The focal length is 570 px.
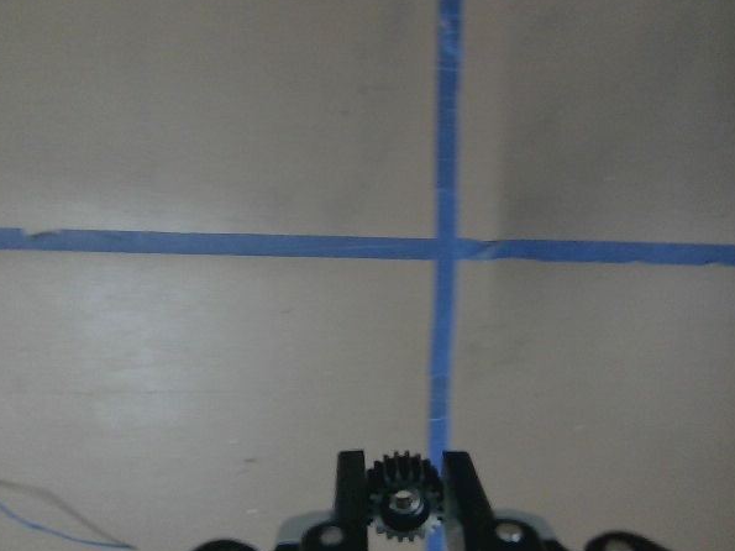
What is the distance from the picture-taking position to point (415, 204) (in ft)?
0.82

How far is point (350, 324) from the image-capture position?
0.26m

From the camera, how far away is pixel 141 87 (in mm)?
238

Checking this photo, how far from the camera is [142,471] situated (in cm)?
27.9

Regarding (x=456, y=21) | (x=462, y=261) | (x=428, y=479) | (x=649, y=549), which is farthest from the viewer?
(x=462, y=261)

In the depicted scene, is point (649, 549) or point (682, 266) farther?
point (682, 266)

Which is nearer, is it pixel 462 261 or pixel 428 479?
pixel 428 479

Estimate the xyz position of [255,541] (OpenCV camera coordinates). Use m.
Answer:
(-0.057, 0.134, 0.288)

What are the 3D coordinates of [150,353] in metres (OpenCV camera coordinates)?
(-0.101, 0.036, 0.265)

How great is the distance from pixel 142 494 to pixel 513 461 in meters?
0.18

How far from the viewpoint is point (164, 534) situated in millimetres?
287

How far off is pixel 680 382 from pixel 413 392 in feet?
0.41

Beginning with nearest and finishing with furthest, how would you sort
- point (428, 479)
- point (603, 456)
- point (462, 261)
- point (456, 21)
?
point (428, 479) < point (456, 21) < point (462, 261) < point (603, 456)

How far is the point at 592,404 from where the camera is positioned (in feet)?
0.89

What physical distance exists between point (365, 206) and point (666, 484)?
20.0cm

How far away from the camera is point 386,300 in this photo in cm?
25.9

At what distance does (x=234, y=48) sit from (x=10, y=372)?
182 millimetres

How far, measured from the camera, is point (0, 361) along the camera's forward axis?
266 millimetres

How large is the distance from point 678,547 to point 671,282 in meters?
0.14

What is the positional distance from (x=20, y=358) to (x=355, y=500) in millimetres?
210

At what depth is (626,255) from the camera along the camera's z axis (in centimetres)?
25.4

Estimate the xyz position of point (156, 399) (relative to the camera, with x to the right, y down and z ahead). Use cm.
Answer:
(-10.0, 5.9, 27.0)

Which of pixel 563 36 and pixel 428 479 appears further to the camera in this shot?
pixel 563 36
